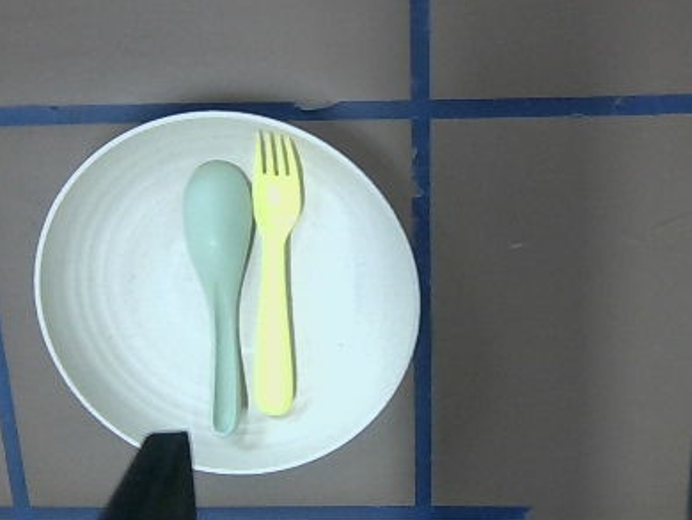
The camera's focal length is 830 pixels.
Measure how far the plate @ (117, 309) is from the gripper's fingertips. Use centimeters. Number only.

33.8

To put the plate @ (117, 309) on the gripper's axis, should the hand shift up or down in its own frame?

down

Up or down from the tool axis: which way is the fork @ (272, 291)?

down

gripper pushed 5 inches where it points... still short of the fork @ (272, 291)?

yes

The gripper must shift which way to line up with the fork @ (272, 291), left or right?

left

